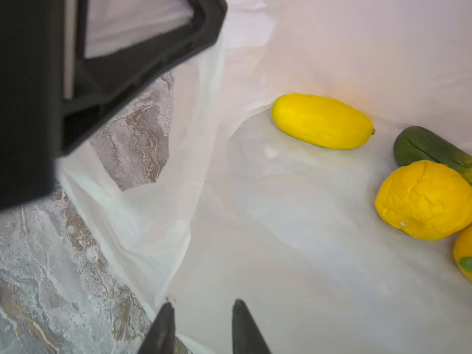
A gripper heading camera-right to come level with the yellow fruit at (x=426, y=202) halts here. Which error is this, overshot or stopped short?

Stopped short

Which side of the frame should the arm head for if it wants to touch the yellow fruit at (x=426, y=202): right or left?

Right

